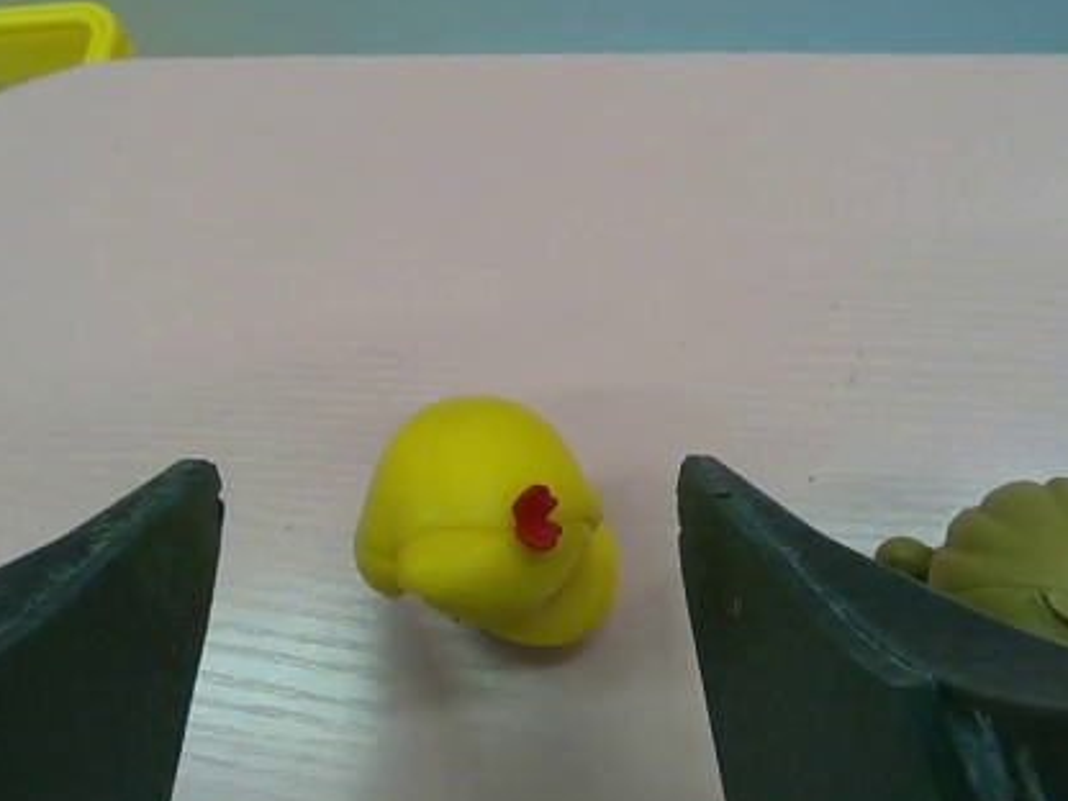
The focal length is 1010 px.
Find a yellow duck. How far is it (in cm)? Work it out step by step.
Position in the image: (486, 519)
Opposite edges: (462, 621), (539, 416)
Size in pixels = sqrt((539 - 462)^2 + (621 - 416)^2) = 219 px
Actual size: about 3.3 cm
Distance = focal length * actual size / size in pixels = 1010 * 3.3 / 219 = 15.2 cm
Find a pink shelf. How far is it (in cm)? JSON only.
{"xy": [430, 214], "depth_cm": 23.0}
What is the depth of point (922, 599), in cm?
9.0
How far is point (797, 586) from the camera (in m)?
0.093
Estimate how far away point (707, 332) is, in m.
0.206
